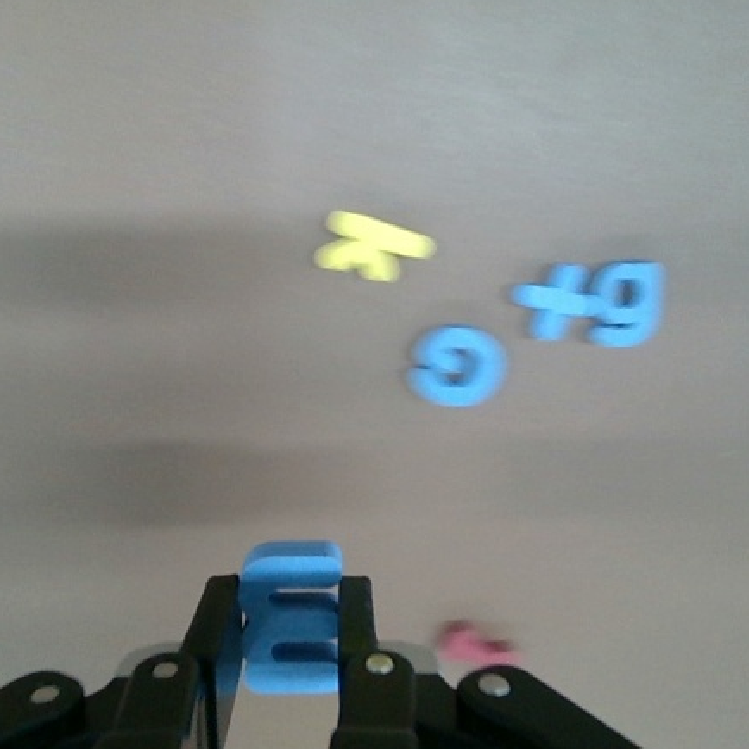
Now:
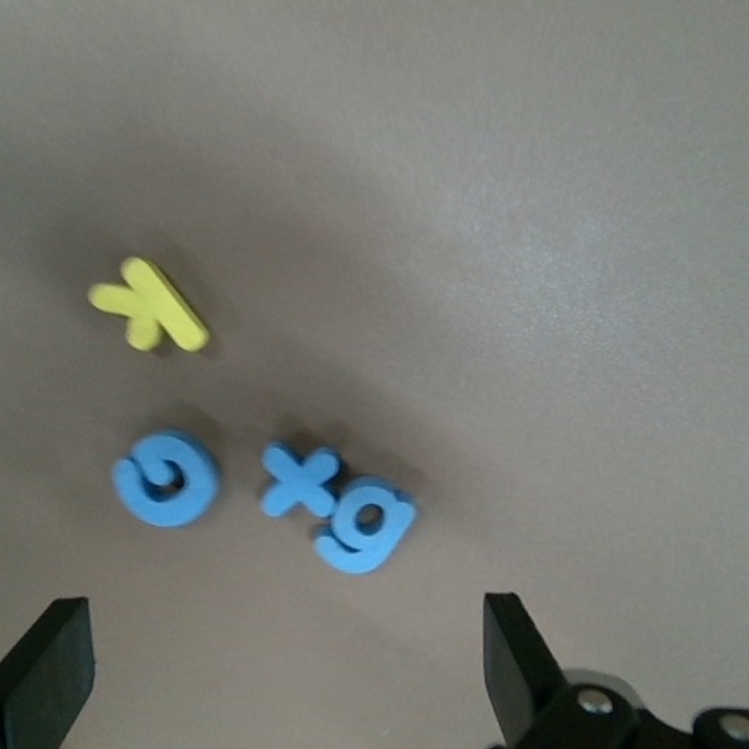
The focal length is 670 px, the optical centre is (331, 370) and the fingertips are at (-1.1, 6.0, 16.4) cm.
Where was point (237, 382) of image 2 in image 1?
[466, 262]
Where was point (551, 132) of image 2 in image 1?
out of view
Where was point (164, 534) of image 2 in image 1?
[475, 408]
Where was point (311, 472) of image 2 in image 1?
[564, 286]
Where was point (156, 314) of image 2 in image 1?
[381, 244]
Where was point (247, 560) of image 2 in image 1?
[551, 387]
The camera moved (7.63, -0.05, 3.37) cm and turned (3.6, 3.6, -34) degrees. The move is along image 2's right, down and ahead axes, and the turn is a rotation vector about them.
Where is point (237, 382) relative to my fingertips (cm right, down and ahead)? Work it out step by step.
Same point in image 1: (466, 262)
Lens distortion: small
With the camera's turn undone = (466, 262) rotated by (-3.6, -3.6, 34) degrees = (449, 384)
Shift in x = 449 - 237 = 212 px
Pixels from centre = 449 - 331 = 118 px
Depth = (focal length · move right - pixels from centre · move ahead) / shift = (670 · 7.63 - 118 · 3.37) / 212 = (5112.1 - 397.66) / 212 = 4714.44 / 212 = 22.2 cm
Right of the camera = (x - centre x) · depth / focal length = (237 - 331) · 22.2 / 670 = -3.1 cm
Down from the camera = (y - centre y) · depth / focal length = (382 - 370) · 22.2 / 670 = 0.4 cm
Offset = (right, down, depth) - fingertips = (-3.1, 0.4, 22.2) - (-1.1, 6.0, 16.4) = (-2.0, -5.6, 5.8) cm
Between the fingers? no
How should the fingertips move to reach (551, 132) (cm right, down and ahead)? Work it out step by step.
Same point in image 1: out of view, so can't triangulate
Depth ≈ 19.8 cm
Right of the camera = (x - centre x) · depth / focal length = (551 - 331) · 19.8 / 670 = 6.5 cm
Down from the camera = (y - centre y) · depth / focal length = (132 - 370) · 19.8 / 670 = -7.0 cm
Offset = (right, down, depth) - fingertips = (6.5, -7.0, 19.8) - (-1.1, 6.0, 16.4) = (7.6, -13.0, 3.4) cm
Between the fingers? no
